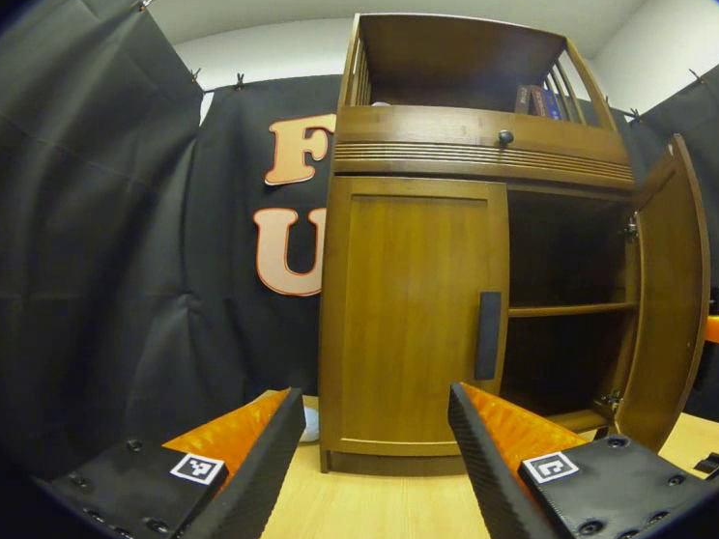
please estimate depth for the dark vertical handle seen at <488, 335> Around 40.5 cm.
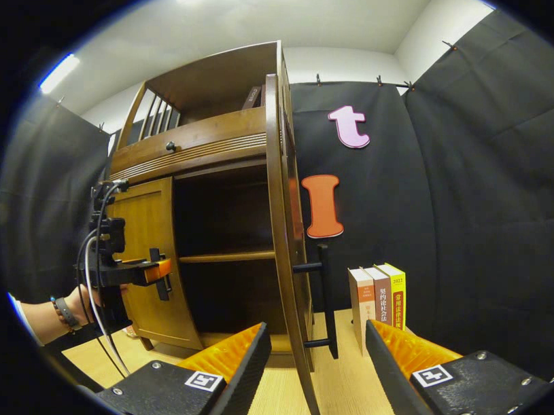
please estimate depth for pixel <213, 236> Around 86.4 cm.
